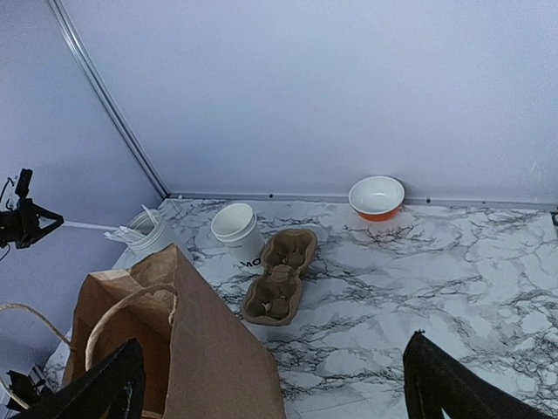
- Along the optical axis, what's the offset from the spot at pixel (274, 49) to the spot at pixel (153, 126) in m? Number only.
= 0.298
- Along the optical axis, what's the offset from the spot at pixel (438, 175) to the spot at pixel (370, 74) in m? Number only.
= -0.077
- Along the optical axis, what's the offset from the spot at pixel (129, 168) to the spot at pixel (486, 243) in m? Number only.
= -0.460
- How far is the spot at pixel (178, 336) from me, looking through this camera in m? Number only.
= 0.197
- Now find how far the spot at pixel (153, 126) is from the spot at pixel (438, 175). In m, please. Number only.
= 0.769
